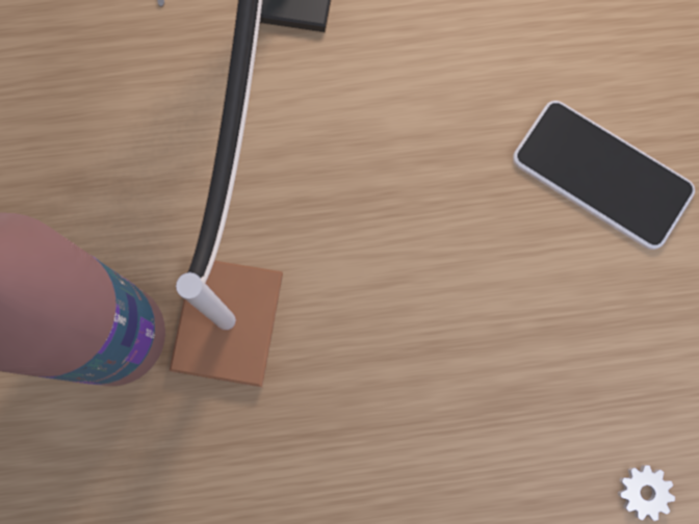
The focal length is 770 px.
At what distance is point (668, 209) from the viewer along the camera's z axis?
2.195 ft

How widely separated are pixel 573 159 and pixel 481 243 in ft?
0.36

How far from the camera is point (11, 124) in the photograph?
2.222 feet

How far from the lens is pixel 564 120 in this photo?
26.89 inches

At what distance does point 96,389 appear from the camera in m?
0.63

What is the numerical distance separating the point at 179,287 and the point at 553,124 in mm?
383

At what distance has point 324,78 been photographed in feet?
2.28

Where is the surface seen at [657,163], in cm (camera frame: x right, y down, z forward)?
(26.7, -8.5, 67.7)

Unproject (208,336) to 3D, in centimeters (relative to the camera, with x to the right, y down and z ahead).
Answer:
(-11.7, 6.2, 63.0)

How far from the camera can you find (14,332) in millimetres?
389

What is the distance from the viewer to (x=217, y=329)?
63.1cm

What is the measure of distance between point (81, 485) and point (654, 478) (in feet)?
1.52

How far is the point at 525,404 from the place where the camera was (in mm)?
641

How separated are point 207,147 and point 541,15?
12.94 inches

